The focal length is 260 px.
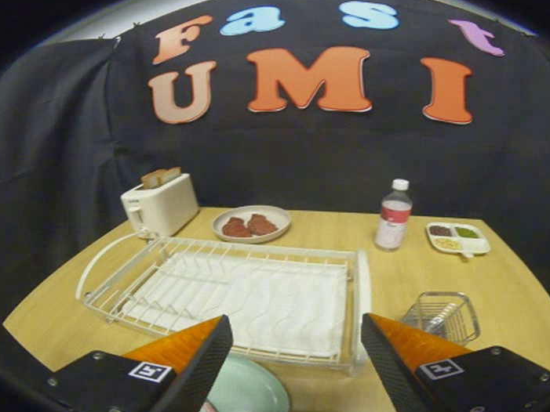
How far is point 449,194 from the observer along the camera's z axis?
66.0 centimetres

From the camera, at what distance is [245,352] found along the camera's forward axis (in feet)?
0.890

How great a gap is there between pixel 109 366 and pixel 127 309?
0.394 metres

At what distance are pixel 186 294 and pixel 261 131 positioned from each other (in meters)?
0.561

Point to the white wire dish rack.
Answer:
(234,289)

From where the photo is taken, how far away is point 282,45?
61.4 cm

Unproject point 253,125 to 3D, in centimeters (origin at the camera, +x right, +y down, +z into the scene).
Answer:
(-6.8, -28.2, 74.7)

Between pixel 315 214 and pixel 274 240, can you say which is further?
pixel 315 214

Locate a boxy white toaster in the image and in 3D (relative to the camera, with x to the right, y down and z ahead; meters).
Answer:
(160, 204), at (-0.284, -0.011, 0.595)

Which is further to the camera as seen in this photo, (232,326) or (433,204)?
(433,204)

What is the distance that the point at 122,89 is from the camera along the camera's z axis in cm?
80.6

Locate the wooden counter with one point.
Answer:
(518, 285)

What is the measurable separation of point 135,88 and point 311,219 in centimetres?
86.9

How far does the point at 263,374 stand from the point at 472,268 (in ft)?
1.602

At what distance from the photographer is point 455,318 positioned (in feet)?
0.903

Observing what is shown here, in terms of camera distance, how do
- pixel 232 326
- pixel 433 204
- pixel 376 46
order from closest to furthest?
pixel 232 326, pixel 376 46, pixel 433 204

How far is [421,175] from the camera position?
0.665 metres

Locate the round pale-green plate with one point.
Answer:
[249, 402]

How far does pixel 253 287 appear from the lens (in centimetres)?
42.8

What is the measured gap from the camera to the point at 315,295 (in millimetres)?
396

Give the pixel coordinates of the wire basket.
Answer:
(443, 317)

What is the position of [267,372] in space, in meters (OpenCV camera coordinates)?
(-0.012, 0.229, 0.248)
